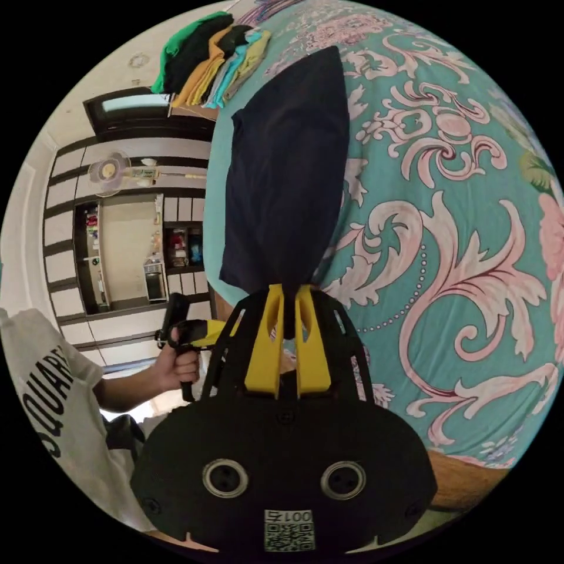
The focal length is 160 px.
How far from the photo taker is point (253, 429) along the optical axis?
4.0 cm

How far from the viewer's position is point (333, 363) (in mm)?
66

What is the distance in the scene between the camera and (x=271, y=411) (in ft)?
0.15

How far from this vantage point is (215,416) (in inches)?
1.68

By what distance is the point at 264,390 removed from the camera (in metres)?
0.06

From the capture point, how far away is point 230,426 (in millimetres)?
40

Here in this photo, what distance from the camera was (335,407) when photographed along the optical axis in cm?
4.6

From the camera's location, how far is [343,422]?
41mm
